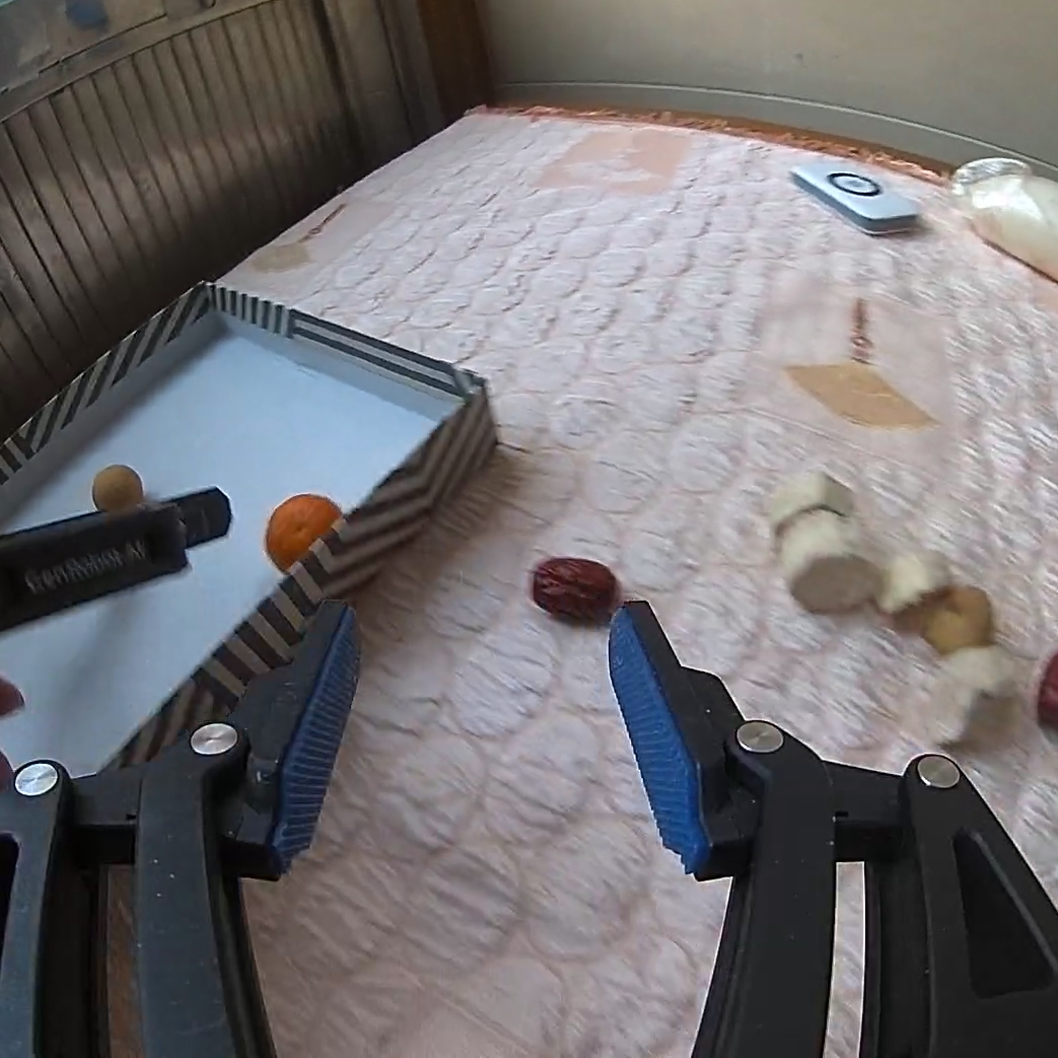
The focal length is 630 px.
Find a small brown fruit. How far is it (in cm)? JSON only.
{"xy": [573, 588], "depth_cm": 19.4}
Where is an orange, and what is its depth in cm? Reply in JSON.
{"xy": [297, 519], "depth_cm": 21.5}
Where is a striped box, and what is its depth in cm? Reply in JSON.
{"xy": [394, 515], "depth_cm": 21.6}
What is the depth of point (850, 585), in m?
0.170
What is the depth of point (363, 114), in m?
0.648
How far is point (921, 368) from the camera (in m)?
0.249
